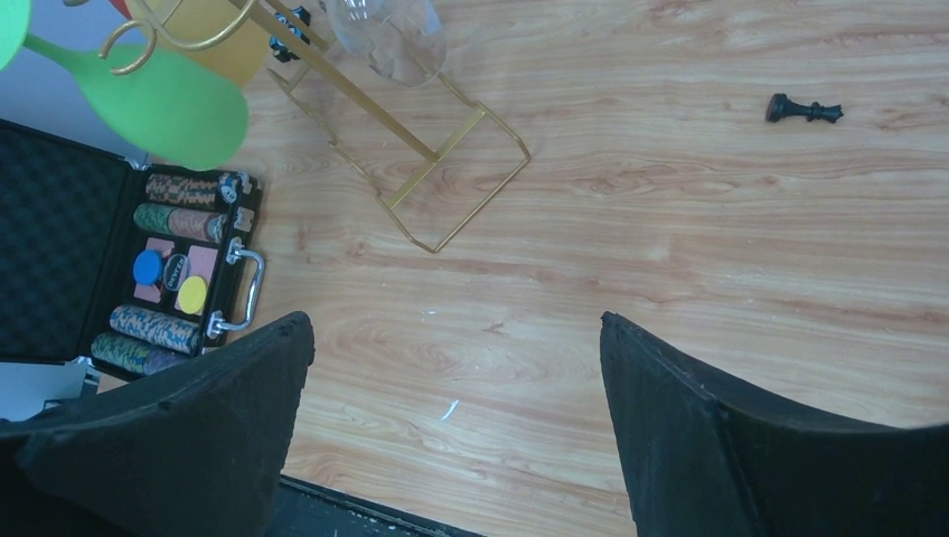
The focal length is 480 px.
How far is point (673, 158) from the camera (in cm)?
46.8
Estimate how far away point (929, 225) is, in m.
0.389
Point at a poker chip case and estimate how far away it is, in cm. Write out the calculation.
Location: (130, 254)
Opposite edges: (104, 372), (136, 166)
Span in pixels = sqrt((136 - 104)^2 + (372 - 166)^2) = 208 px
True span ≈ 29.2 cm
Depth = focal length * true span / span in pixels = 480 * 29.2 / 208 = 67.4 cm
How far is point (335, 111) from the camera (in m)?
0.628
